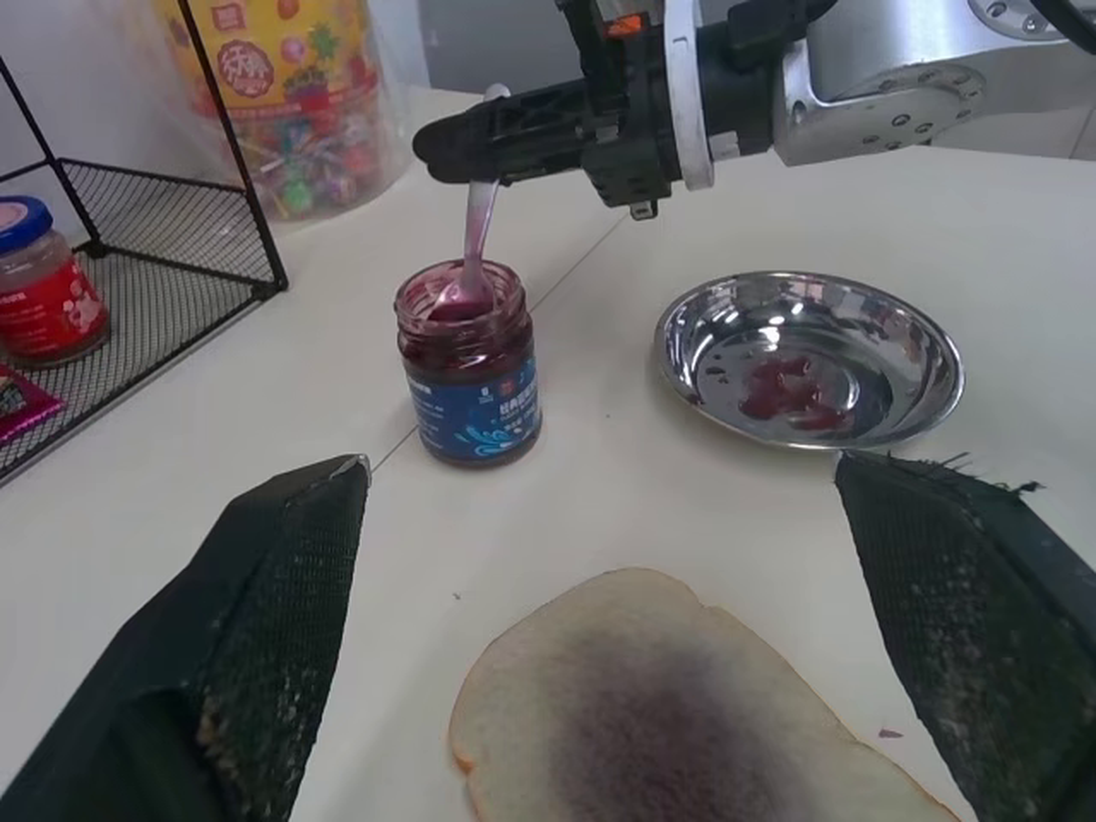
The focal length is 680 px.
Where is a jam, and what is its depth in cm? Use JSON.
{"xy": [470, 367], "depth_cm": 27.2}
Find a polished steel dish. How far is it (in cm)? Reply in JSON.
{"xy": [793, 358], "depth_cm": 34.6}
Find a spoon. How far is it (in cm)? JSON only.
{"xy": [466, 298], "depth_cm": 27.4}
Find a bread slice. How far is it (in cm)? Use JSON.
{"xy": [629, 702], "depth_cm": 21.0}
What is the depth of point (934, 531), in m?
0.076
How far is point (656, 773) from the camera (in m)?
0.194
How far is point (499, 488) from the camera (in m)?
0.301
